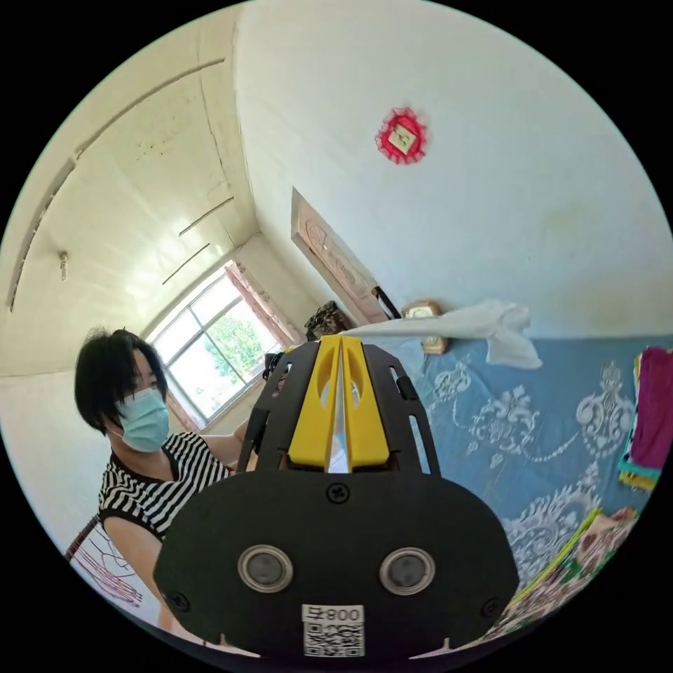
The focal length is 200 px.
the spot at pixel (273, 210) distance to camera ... 222.0 cm.
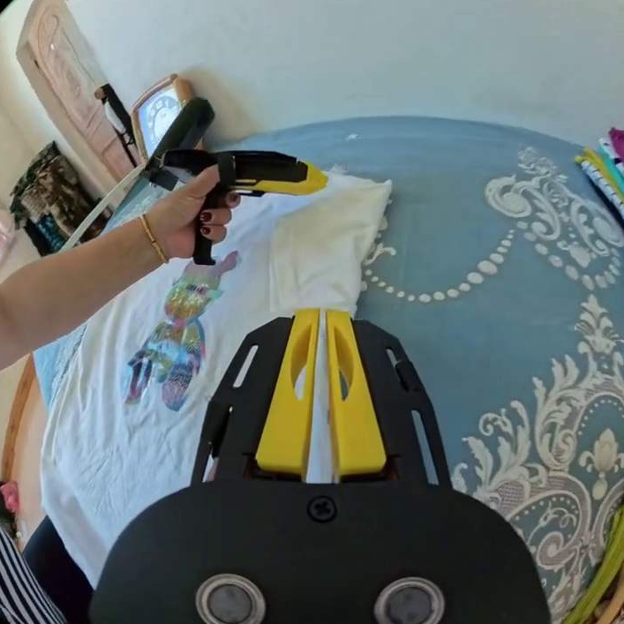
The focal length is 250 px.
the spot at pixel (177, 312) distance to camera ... 35.1 cm.
